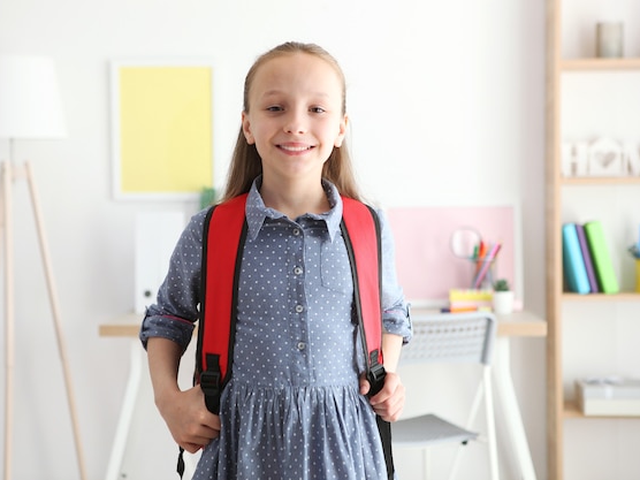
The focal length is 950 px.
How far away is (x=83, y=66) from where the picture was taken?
335 centimetres

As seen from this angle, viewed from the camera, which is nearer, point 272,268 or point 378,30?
point 272,268

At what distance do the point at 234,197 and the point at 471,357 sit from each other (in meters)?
1.46

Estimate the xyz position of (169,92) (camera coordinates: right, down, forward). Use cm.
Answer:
(-52, -51, 332)

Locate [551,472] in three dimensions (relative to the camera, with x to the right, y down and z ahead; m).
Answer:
(0.79, 0.79, 3.24)

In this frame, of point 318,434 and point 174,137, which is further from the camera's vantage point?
point 174,137

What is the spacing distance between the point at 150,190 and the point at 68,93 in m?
0.45

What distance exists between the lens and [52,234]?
3.41 m

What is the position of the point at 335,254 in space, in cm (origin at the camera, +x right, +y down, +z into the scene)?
(2, 2, 138)

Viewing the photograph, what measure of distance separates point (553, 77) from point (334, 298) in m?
1.99

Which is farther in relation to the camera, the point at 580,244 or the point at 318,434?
the point at 580,244

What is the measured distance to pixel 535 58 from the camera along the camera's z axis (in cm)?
327

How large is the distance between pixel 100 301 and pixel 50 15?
1022 mm

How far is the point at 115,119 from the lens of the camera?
335cm

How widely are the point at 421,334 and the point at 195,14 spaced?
1.44 meters

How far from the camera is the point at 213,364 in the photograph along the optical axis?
4.35 feet

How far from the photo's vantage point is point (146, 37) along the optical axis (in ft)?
10.9

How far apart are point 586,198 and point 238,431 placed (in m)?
2.27

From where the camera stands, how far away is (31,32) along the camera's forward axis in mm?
3357

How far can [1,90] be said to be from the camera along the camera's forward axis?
3.02m

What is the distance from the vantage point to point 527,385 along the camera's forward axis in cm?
334
